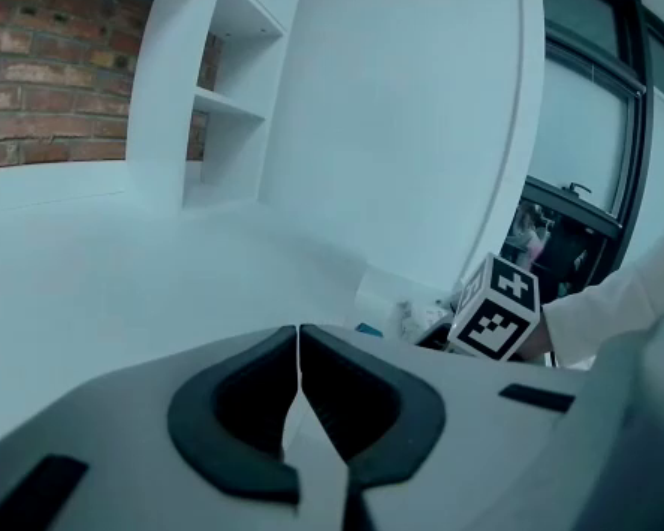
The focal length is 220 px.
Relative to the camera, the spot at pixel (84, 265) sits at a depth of 18 centimetres.
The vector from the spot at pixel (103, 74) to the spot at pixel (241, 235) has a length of 53 centimetres.
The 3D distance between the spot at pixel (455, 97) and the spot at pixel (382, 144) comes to 31 centimetres.
